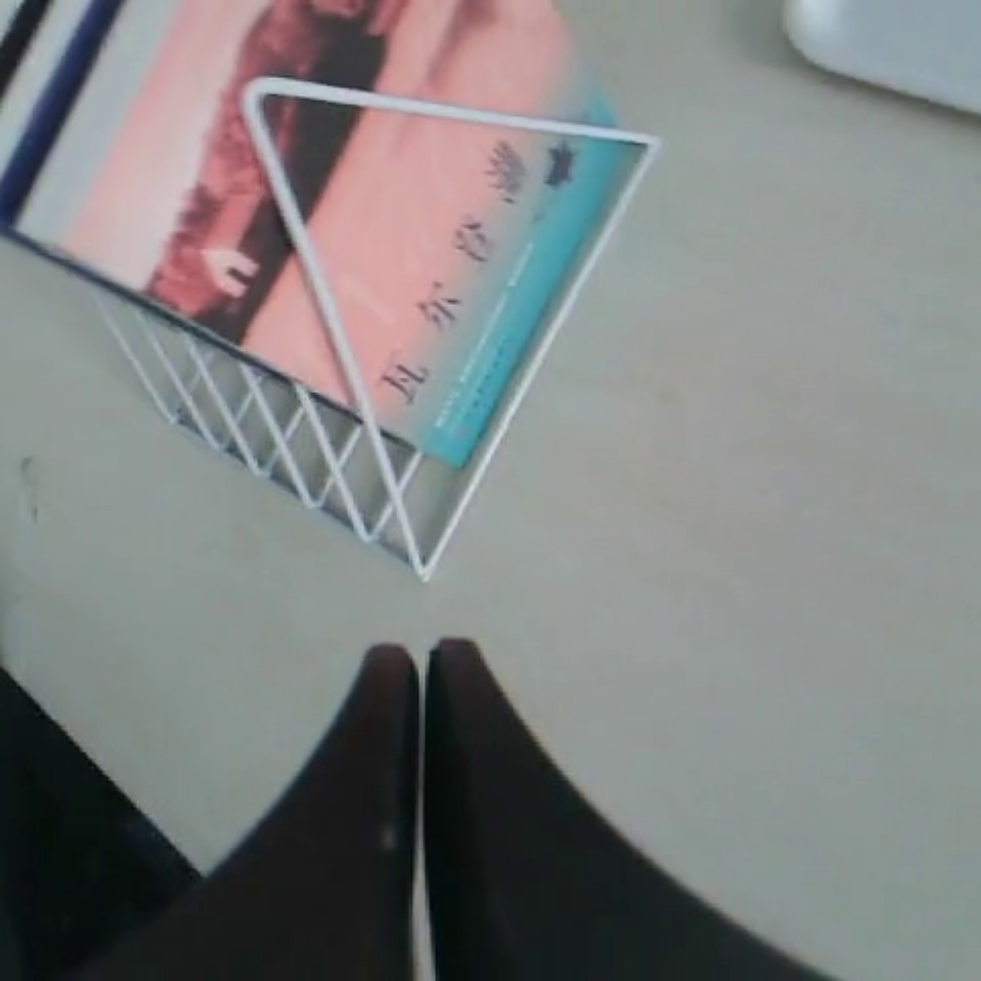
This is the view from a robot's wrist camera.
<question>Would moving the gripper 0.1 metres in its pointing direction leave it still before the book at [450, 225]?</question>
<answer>yes</answer>
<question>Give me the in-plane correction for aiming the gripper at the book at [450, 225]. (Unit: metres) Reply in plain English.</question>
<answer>Correction is 0.01 metres right and 0.03 metres up.</answer>
